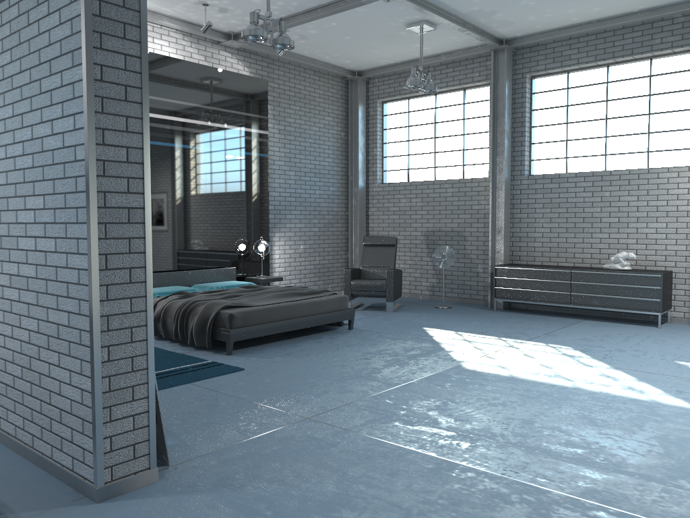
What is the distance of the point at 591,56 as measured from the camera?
8267 millimetres

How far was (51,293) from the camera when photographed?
3.02 metres

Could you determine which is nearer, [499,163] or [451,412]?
[451,412]

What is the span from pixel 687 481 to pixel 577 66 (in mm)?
6826

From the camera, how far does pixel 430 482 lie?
2998 mm

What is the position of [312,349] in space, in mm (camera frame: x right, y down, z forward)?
(-332, 932, 6191)

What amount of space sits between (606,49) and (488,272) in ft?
11.7

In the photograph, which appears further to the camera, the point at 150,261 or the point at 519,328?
the point at 519,328

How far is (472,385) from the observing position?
189 inches

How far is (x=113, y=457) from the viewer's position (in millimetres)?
2840

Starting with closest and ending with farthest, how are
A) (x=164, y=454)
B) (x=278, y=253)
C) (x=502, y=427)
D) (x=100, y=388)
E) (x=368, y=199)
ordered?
(x=100, y=388) < (x=164, y=454) < (x=502, y=427) < (x=278, y=253) < (x=368, y=199)

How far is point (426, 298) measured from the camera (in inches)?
402

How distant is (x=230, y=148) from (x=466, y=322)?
417 cm

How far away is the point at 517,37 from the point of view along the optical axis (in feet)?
28.5

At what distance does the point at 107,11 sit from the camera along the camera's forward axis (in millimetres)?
2736

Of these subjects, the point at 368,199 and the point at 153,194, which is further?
the point at 368,199

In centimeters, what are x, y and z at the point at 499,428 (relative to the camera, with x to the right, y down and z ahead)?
(98, 107, 379)

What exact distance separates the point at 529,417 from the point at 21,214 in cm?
334

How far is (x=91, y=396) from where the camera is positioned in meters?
2.79

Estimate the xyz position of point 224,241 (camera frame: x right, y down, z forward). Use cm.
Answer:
(-175, -25, 869)

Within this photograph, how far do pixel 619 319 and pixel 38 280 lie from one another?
7.29m

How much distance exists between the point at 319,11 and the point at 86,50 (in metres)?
5.35

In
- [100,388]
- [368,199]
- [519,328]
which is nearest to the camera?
[100,388]
